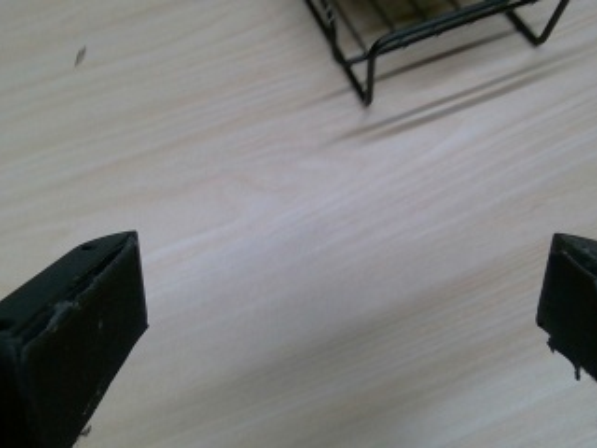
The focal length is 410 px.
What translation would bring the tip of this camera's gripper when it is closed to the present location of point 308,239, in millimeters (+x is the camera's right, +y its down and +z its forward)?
(-6, 0, 82)

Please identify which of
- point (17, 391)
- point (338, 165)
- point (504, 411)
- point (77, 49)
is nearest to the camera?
point (17, 391)

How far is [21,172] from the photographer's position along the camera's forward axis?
22.8cm

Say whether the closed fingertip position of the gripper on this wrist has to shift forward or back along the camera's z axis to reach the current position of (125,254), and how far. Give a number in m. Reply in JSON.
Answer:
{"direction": "back", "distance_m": 0.031}

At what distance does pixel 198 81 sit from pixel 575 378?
240 mm

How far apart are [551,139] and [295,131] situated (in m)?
0.13

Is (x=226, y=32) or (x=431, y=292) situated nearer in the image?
(x=431, y=292)

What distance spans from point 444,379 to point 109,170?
197mm

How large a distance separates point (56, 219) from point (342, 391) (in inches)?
6.61

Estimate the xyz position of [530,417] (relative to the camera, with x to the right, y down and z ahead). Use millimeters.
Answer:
(91, 76, 156)

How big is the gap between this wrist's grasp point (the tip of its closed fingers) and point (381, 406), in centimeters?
8.5

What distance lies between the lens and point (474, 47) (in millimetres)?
233

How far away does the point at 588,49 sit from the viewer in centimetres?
22.5

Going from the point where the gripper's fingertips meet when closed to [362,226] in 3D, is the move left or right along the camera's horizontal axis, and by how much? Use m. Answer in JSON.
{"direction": "right", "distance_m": 0.020}

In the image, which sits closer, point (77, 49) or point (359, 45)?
point (359, 45)

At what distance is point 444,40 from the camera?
23.8cm

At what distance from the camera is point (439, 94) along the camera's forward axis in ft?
0.73

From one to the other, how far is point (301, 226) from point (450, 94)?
0.368 ft

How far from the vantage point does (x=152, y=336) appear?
0.18 metres

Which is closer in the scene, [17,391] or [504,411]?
[17,391]

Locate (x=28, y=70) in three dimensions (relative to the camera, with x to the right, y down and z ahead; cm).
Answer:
(-17.3, -9.9, 26.1)

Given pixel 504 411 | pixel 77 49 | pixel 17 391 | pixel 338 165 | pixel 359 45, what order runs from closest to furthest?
pixel 17 391 < pixel 504 411 < pixel 338 165 < pixel 359 45 < pixel 77 49

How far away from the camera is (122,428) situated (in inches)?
6.64

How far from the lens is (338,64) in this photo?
0.778ft

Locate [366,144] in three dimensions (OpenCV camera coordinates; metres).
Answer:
(0.036, -0.042, 0.213)

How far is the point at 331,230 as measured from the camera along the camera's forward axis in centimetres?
19.6
